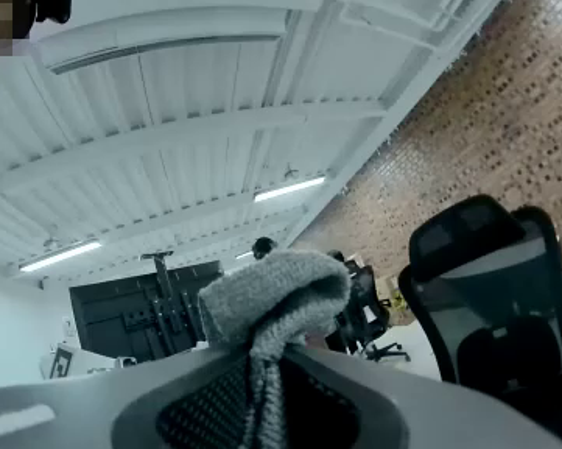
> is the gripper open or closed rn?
It looks closed on the fabric, pinching it.
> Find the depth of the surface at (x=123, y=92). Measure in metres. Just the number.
1.49
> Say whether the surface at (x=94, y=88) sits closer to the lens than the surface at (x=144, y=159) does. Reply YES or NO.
YES
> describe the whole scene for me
Tilted wide-angle view of an office-like room with a white ribbed ceiling, strip lights and a brick wall on the right. A grey knitted cloth hangs in the gripper in the foreground. Behind it are black office chairs and the back of a large dark screen on a stand.
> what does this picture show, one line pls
A gripper holding up a grey knitted cloth in a room with office chairs, a large screen and a brick wall.
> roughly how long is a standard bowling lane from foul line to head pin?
About 18.3 m, or 60 feet.
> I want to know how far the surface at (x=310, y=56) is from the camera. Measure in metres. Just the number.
1.95
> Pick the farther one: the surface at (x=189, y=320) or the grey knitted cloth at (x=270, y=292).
surface at (x=189, y=320)
